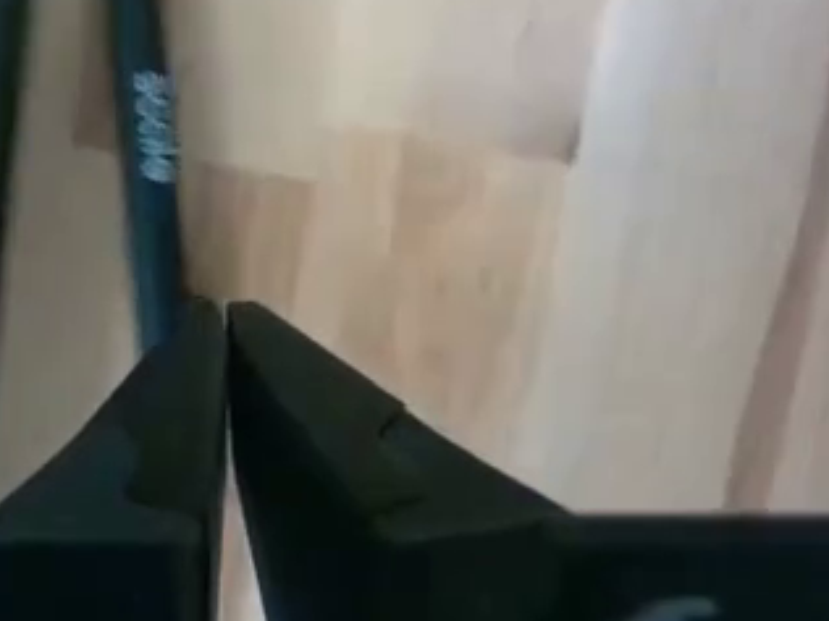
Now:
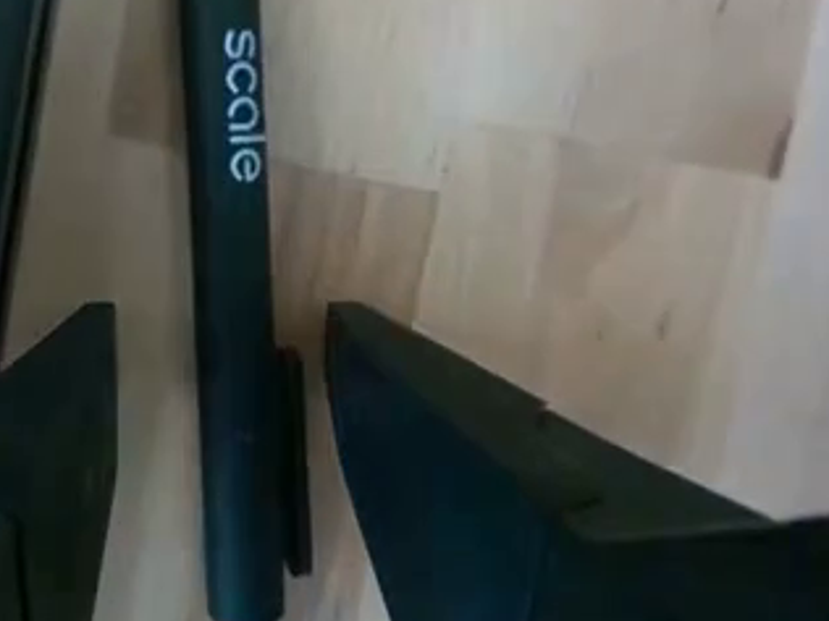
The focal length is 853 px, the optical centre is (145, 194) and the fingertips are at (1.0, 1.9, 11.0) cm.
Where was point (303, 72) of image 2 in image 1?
[208, 81]
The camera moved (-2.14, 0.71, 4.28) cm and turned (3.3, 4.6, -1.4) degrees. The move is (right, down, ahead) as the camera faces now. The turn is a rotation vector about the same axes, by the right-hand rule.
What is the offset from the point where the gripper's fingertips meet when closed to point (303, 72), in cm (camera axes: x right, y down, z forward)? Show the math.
In image 1: (208, 81)
Lens distortion: small
Without the rotation = (208, 81) rotated by (-3.3, -4.6, 1.4) degrees = (141, 132)
Disparity in x = 141 − 303 = -162 px
Pixels from centre = 141 − 145 = -4 px
Depth = (focal length × move right − pixels from centre × move ahead) ÷ disparity = (853 × (-2.14) − (-4) × 4.28) ÷ (-162) = (-1825.42 − (-17.12)) ÷ (-162) = -1808.3 ÷ (-162) = 11.2 cm
Right of the camera = (x − centre x) × depth ÷ focal length = (303 − 145) × 11.2 ÷ 853 = 2.1 cm
Down from the camera = (y − centre y) × depth ÷ focal length = (72 − 194) × 11.2 ÷ 853 = -1.6 cm
Offset = (right, down, depth) − fingertips = (2.1, -1.6, 11.2) − (1.0, 1.9, 11.0) = (1.1, -3.5, 0.2) cm
Between the fingers? no
